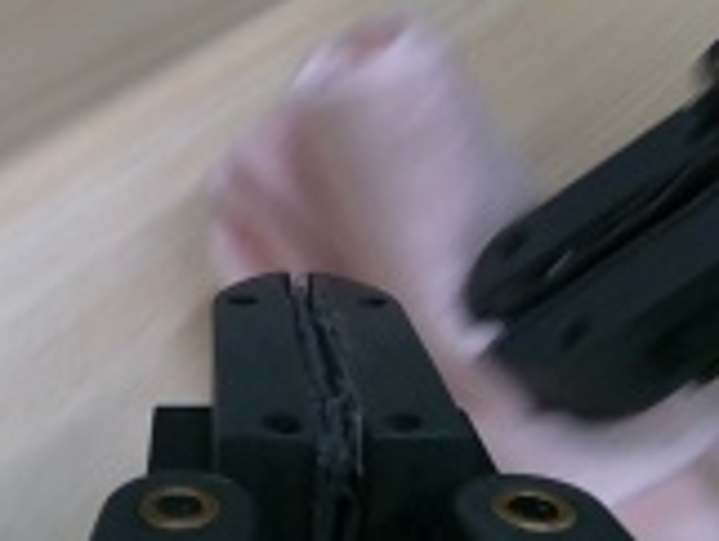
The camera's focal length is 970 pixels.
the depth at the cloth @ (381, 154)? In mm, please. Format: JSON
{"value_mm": 124}
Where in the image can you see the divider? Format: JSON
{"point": null}
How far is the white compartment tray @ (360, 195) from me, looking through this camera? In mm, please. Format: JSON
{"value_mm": null}
